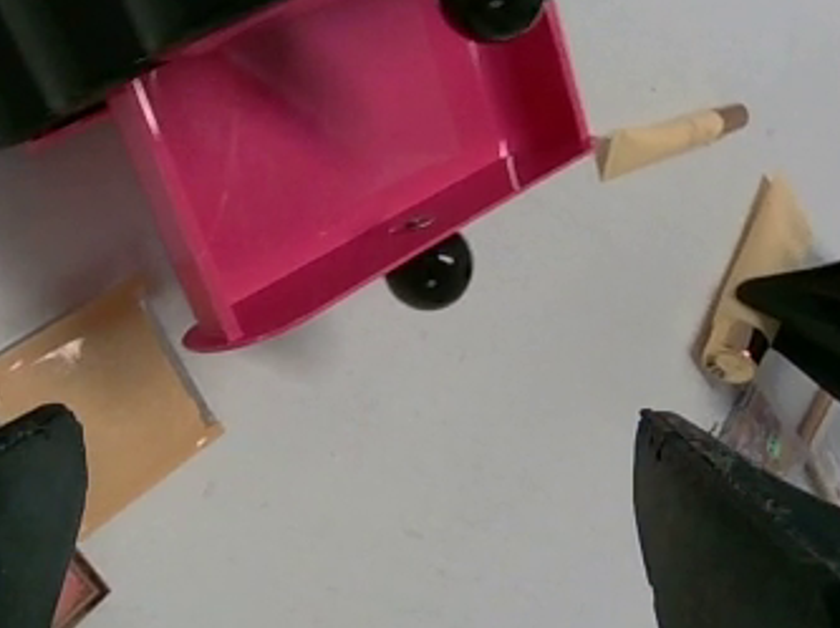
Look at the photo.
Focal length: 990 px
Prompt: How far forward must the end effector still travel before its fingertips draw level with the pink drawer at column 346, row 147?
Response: 16.5cm

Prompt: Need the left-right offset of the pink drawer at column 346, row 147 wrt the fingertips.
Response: Left 1.0cm

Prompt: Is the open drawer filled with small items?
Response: No, the drawer is empty.

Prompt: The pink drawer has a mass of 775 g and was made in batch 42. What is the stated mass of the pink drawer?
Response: 775 g

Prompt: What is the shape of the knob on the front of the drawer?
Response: Round, like a ball.

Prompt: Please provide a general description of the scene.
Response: An open pink drawer with black knobs extends over a pale surface. A flat tan packet lies to the left, and two tan, tube-like objects lie to the right. Dark gripper parts are visible at the edges of the photo.

